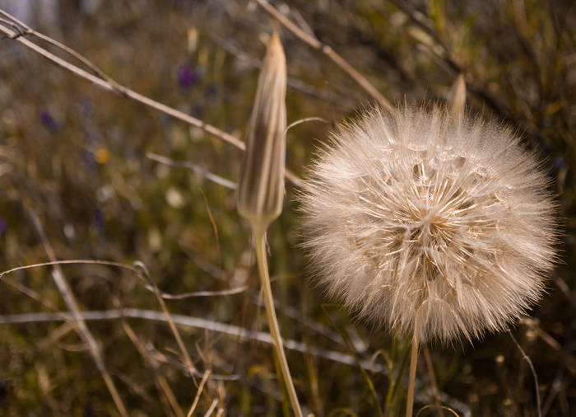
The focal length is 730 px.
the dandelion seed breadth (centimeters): 7
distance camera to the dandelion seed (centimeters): 21
